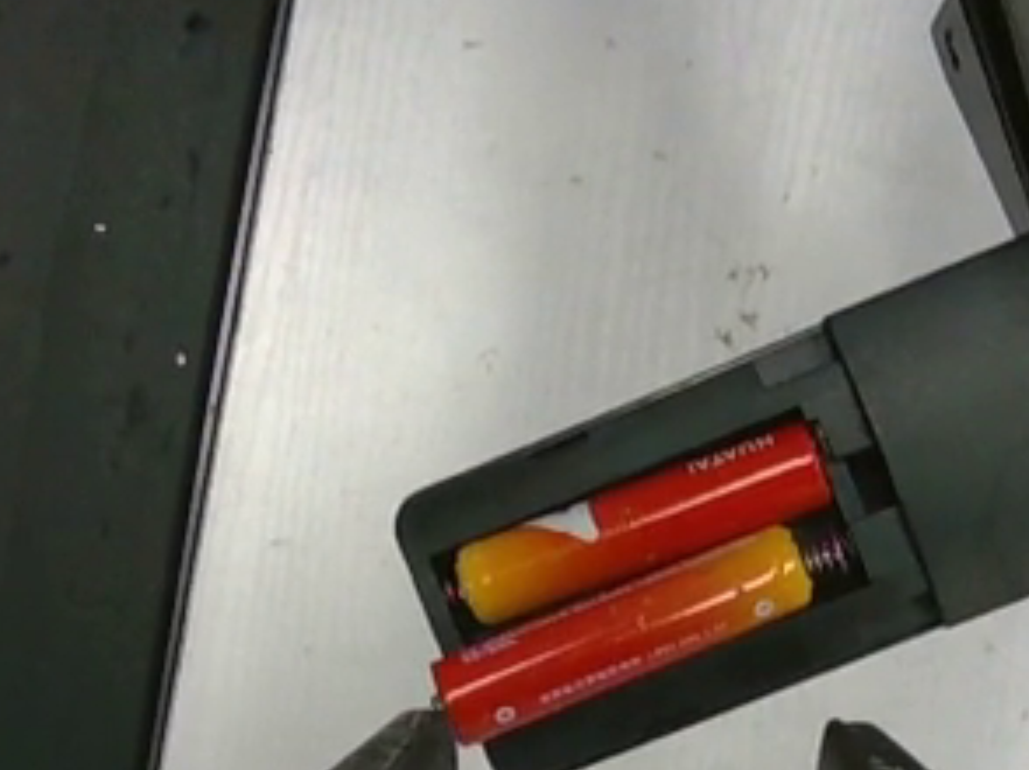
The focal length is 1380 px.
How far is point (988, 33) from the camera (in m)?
0.164
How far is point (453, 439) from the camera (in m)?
0.328
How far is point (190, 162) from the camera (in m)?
0.318
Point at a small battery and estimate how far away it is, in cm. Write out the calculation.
Pixel: (715, 498)
Edge pixels: (452, 591), (825, 459)
Apparent size = √((825 − 452)² + (591 − 459)²) = 396 px
Actual size ≈ 4.4 cm
Depth = focal length × actual size ÷ apparent size = 1380 × 4.4 ÷ 396 = 15.3 cm
